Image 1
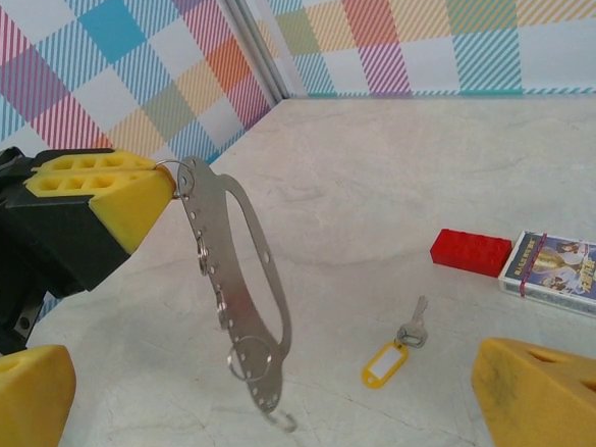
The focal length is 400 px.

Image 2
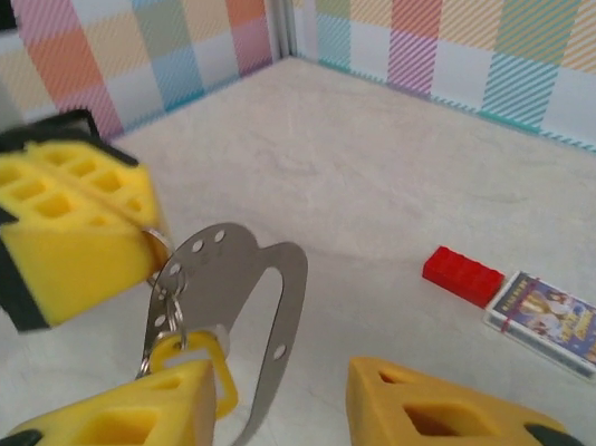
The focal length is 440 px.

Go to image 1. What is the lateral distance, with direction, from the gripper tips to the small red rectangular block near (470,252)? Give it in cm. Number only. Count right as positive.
+18.8
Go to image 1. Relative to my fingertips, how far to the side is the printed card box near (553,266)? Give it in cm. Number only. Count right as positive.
+23.3
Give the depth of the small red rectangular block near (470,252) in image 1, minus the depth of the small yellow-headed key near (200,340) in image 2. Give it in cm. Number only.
24.2
